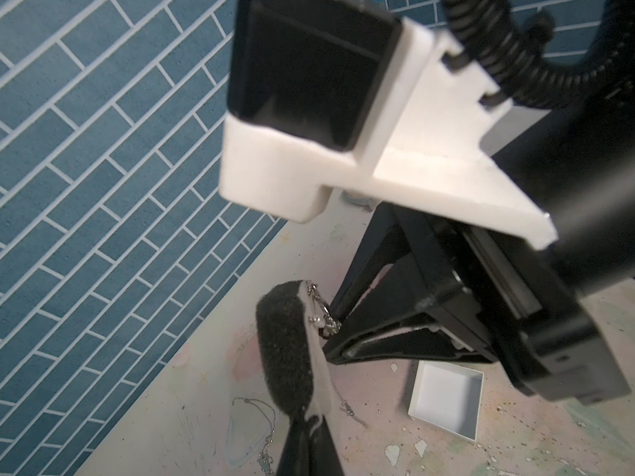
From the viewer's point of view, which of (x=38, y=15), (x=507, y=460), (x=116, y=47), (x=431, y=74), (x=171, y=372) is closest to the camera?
(x=431, y=74)

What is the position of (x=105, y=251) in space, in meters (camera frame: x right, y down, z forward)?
(-0.365, 0.022, 0.470)

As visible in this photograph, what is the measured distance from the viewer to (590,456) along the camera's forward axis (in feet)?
0.890

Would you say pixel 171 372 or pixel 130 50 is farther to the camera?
pixel 171 372

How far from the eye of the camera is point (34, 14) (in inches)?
14.32

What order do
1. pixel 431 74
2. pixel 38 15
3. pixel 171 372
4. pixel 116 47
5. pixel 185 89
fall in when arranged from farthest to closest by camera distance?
1. pixel 171 372
2. pixel 185 89
3. pixel 116 47
4. pixel 38 15
5. pixel 431 74

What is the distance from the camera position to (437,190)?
0.237 ft

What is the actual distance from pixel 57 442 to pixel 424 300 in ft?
2.383

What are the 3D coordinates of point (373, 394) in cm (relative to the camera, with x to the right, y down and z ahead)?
(7.7, 20.5, 37.9)

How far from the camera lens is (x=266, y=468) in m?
0.377

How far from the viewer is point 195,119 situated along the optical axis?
52.8 cm

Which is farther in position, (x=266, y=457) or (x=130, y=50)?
(x=130, y=50)

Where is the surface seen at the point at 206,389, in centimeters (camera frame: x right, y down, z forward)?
(-20.9, 26.7, 50.1)

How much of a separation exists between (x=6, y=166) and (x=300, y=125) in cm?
51.6

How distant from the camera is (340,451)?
354 millimetres

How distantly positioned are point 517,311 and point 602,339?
1.8cm

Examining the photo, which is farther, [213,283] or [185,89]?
[213,283]

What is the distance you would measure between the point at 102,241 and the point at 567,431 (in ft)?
2.214

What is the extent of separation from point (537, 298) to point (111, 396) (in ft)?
2.340

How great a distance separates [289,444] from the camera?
2.95 inches

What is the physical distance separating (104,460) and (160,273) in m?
0.354

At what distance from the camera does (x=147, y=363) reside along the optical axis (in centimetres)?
56.8

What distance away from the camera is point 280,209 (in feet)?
0.249
